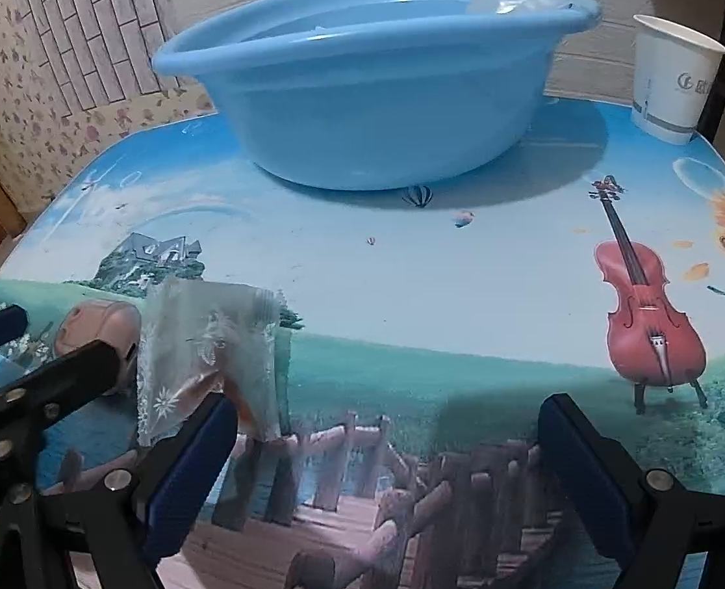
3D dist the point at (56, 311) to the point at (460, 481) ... 9.4 inches
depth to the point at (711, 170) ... 7.3 inches
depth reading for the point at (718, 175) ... 7.1 inches
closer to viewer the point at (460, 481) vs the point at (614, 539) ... the point at (614, 539)
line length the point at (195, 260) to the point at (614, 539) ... 8.1 inches
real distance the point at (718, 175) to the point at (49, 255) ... 19.4 inches
